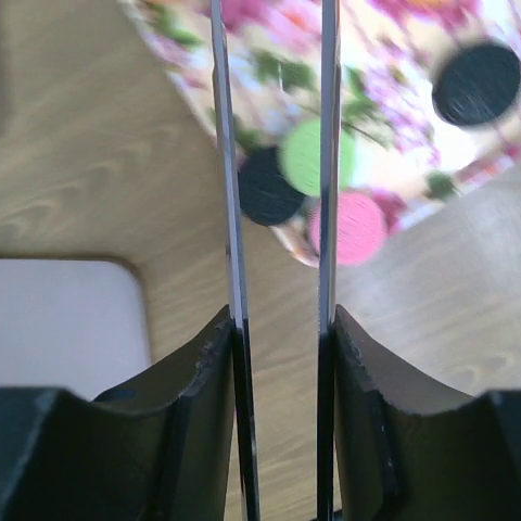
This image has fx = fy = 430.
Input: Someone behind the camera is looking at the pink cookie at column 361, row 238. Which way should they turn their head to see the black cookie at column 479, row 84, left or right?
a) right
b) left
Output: a
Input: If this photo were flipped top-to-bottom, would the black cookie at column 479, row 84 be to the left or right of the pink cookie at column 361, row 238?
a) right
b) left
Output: a
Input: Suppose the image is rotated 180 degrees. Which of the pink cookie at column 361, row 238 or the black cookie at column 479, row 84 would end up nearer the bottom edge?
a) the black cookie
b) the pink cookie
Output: a
